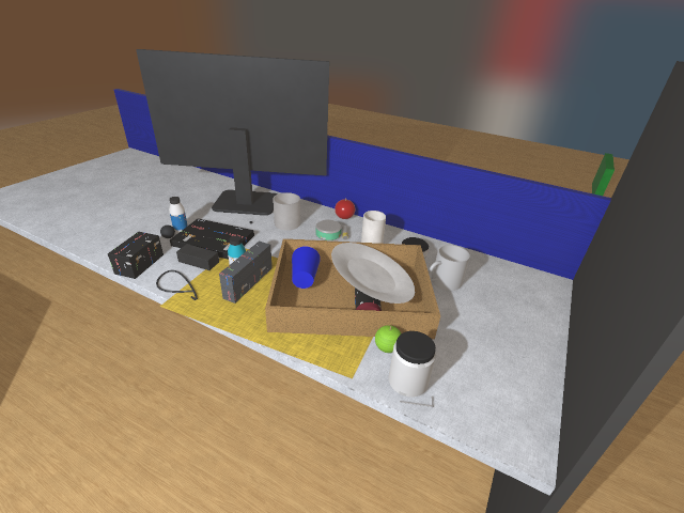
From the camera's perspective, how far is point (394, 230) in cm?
136.5

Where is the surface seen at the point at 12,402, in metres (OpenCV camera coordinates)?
(-1.282, 0.567, 1.537)

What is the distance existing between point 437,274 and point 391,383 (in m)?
0.390

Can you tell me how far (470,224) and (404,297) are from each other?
41.5cm

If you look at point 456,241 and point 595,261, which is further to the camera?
point 456,241

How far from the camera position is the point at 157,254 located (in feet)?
3.766

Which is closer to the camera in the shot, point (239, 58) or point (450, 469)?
point (239, 58)

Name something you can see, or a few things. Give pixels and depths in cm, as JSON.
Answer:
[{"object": "plate", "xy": [373, 273], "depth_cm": 103.9}, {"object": "box", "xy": [136, 254], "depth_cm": 106.1}, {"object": "jar", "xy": [412, 363], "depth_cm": 75.4}, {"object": "bottle", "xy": [177, 214], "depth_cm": 123.7}]

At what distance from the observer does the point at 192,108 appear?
1288 mm

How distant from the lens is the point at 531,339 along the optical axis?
0.962m

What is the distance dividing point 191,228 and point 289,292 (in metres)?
0.439

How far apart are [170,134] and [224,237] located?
0.434 meters

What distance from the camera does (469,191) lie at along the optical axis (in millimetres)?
1198

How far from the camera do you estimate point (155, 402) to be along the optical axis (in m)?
1.568

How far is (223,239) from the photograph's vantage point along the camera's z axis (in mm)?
1217

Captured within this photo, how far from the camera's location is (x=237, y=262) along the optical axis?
102.1cm

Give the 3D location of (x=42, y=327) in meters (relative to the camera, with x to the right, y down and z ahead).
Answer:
(-1.414, 0.335, 1.865)

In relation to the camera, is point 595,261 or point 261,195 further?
point 261,195
